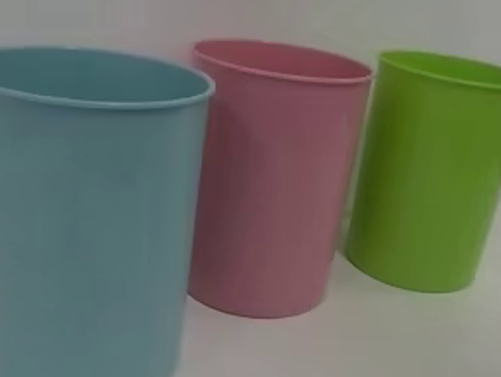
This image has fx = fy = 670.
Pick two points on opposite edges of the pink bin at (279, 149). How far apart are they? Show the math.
Physical size ≈ 26.4 cm
Edges: (277, 316), (283, 46)
Size in pixels = √((283 - 277)² + (316 - 46)²) = 270 px
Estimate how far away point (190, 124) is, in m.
0.419
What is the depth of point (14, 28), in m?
0.528
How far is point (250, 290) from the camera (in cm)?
60.0
